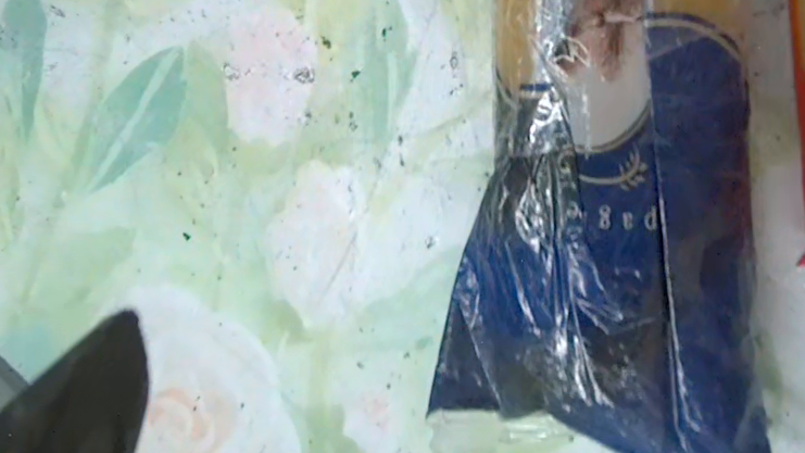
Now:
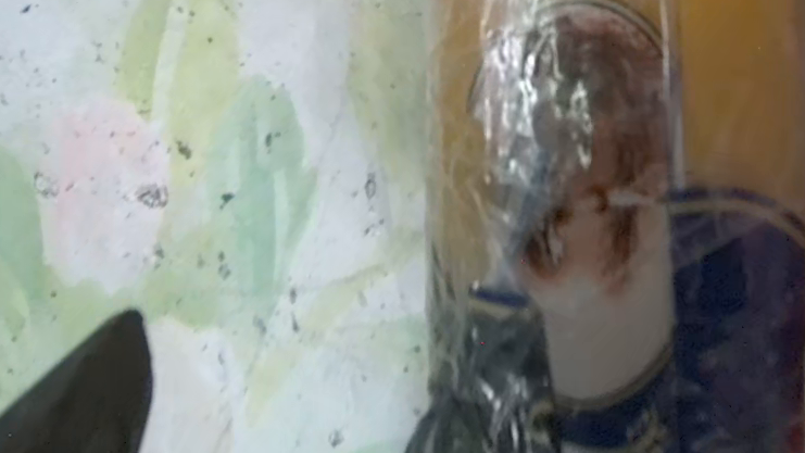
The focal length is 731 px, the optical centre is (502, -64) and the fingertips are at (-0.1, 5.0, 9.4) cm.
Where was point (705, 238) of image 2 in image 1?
[667, 43]
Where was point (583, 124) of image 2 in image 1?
out of view
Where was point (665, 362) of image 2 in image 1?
[644, 122]
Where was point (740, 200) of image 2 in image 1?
[690, 21]
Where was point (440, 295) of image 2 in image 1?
[501, 102]
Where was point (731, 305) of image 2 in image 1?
[687, 89]
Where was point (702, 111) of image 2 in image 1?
out of view
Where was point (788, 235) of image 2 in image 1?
[723, 47]
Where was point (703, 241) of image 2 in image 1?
[666, 44]
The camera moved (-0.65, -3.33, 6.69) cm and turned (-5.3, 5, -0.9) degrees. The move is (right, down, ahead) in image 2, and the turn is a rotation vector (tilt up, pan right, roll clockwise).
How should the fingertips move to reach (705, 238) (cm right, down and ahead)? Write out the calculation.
Same point in image 1: (667, 43)
Lens distortion: small
With the camera's turn undone = (667, 43) rotated by (5.3, -5, 0.9) degrees = (599, -24)
Disparity in y = -24 - 238 = -262 px
Pixels from centre = -24 - (-64) = 40 px
Depth = (focal length × move down - pixels from centre × move ahead) / disparity = (731 × (-3.33) - 40 × 6.69) / (-262) = (-2434.23 - 267.6) / (-262) = -2701.83 / (-262) = 10.3 cm
Right of the camera ≈ 2.9 cm
Down from the camera ≈ 4.0 cm
Offset = (right, down, depth) - fingertips = (2.9, 4.0, 10.3) - (-0.1, 5.0, 9.4) = (3.0, -1.0, 0.9) cm
Is that point where the fingertips would close? maybe
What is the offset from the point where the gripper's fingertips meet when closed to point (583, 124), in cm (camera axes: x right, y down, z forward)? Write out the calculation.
Same point in image 1: out of view, so can't triangulate
Estimated depth ≈ 10.7 cm
Right of the camera ≈ 1.2 cm
Down from the camera ≈ 2.6 cm
Offset = (right, down, depth) - fingertips = (1.2, 2.6, 10.7) - (-0.1, 5.0, 9.4) = (1.3, -2.4, 1.3) cm
Is that point where the fingertips would close? no
